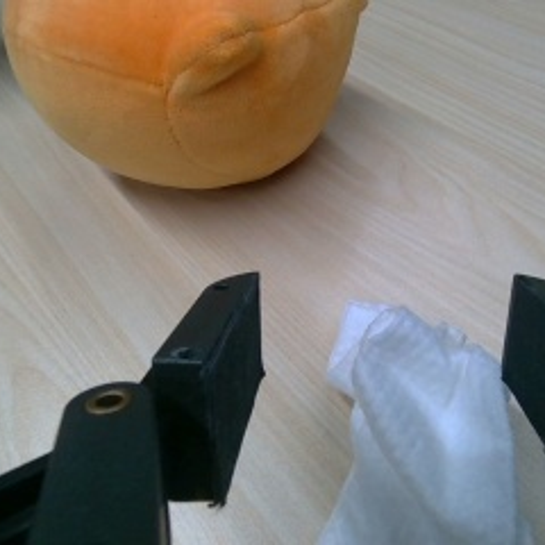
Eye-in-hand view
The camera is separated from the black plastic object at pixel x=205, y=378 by 0.086m.
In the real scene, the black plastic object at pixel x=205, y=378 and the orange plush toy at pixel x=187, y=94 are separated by 0.117m, point to point.
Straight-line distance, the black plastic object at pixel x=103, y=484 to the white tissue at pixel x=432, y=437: 0.081m.
